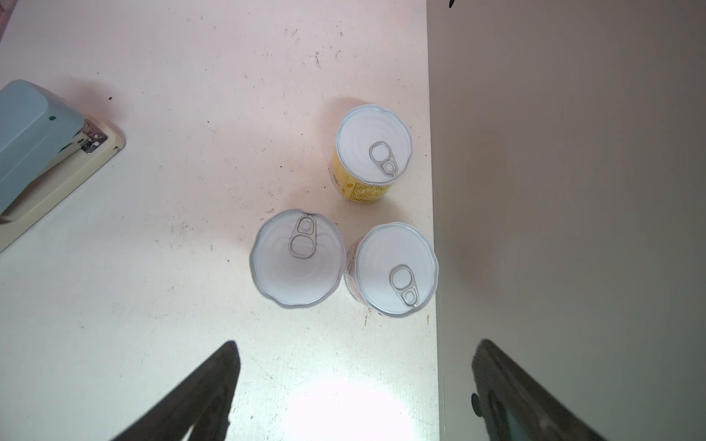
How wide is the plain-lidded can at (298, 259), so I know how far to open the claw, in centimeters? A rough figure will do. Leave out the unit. 7
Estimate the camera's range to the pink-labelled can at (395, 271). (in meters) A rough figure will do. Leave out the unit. 0.21
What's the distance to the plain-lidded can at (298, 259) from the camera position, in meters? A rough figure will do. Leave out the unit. 0.20
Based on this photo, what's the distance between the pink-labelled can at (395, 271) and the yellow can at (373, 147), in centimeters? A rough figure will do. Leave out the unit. 11
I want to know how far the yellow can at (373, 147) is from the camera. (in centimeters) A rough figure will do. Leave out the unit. 23
